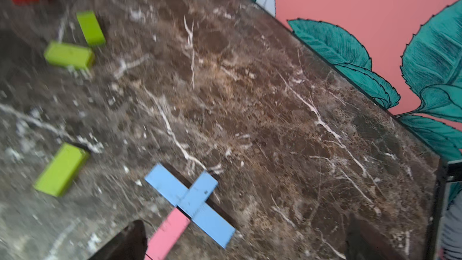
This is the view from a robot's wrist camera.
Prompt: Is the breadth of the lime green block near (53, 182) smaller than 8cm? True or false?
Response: True.

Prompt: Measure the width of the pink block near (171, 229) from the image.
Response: It's about 3.0cm across.

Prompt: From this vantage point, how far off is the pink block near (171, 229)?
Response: 27.5cm from the camera.

